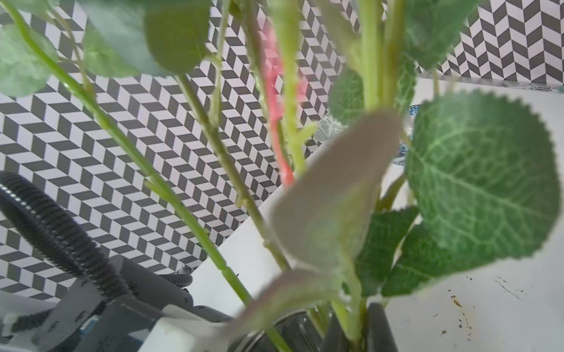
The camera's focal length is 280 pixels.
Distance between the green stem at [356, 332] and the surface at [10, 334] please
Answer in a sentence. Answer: Going straight from the green stem at [356, 332] to the surface at [10, 334] covers 0.239 m.
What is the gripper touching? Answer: It seems to be at the green stems near the bottom of the view, but it's hard to tell whether it is gripping them.
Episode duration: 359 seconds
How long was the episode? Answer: The episode lasted 359 seconds.
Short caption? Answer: Leafy stems before a patterned backdrop
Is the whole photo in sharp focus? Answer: No, some of the closest leaves and stems are blurry.
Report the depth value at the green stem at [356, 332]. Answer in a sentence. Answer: The green stem at [356, 332] is at a depth of 0.077 m.
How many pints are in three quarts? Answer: There are six pints in three quarts.
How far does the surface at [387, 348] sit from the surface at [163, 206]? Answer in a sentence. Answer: The distance from the surface at [163, 206] to the surface at [387, 348] is 0.608 m.
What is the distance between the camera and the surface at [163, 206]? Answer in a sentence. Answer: The range from the camera to the surface at [163, 206] is 0.617 m.
